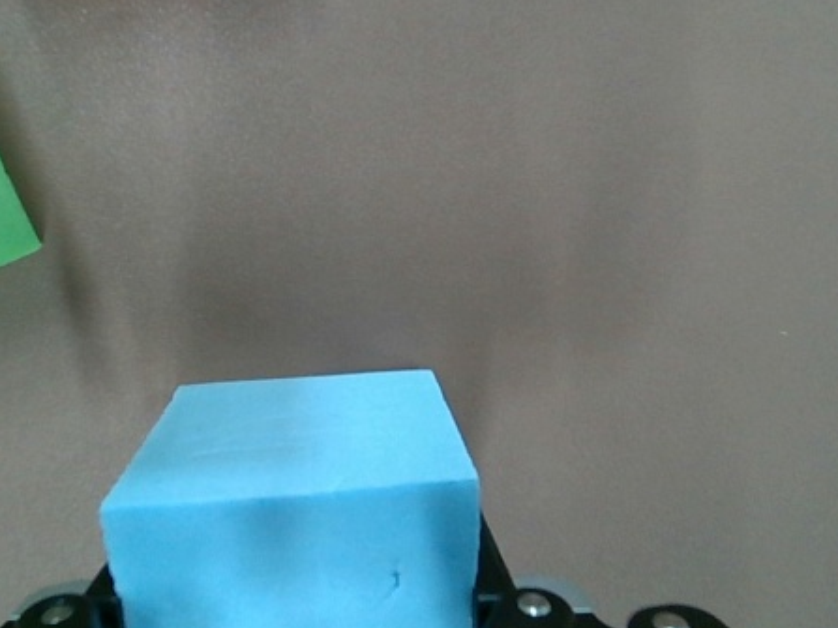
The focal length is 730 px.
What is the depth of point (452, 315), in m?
0.173
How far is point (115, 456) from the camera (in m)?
0.173
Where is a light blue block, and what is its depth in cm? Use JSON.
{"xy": [291, 520], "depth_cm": 11.4}
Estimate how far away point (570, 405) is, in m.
0.179
